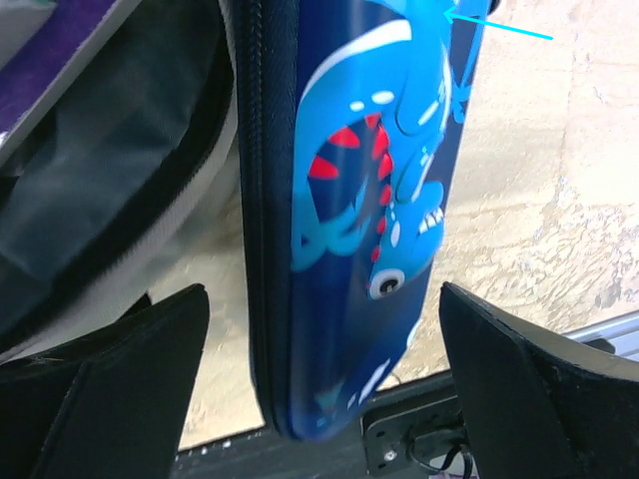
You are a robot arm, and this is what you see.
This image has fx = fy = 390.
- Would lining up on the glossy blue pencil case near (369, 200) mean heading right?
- yes
